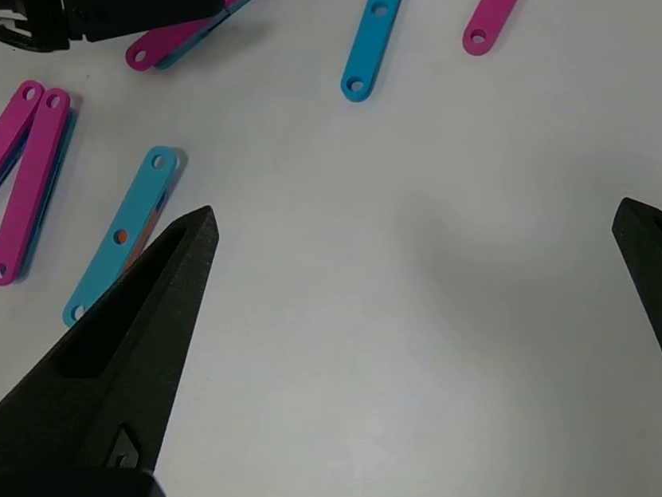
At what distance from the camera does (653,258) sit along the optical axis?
0.330 ft

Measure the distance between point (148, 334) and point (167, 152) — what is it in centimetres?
24.7

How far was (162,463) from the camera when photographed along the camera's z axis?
0.977 feet

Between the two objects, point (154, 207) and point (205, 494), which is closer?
point (205, 494)

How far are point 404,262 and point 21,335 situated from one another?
0.788ft

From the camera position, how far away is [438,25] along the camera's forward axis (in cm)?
30.3

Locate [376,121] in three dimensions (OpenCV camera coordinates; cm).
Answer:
(2.7, -7.4, 30.2)

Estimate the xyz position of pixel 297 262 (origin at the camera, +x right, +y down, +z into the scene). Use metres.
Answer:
(-0.018, 0.008, 0.299)

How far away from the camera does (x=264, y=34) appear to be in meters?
0.33

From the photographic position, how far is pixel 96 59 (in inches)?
14.15

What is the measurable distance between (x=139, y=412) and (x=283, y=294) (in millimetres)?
209

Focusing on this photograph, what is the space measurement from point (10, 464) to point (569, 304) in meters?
0.25

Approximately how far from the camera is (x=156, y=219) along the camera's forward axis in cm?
32.5

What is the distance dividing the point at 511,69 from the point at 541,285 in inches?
4.91

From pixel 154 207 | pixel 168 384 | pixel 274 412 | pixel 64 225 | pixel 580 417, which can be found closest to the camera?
pixel 168 384

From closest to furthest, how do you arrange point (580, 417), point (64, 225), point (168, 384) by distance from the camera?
point (168, 384) < point (580, 417) < point (64, 225)

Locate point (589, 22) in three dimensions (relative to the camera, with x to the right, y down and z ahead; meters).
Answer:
(0.147, -0.129, 0.281)

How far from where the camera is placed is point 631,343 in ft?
0.81

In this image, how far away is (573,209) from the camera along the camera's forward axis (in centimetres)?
26.6

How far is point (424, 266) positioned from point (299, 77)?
14.0 cm

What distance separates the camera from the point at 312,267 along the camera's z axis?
29.6 centimetres

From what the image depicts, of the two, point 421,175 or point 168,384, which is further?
point 421,175

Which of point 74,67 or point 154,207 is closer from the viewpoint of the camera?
point 154,207
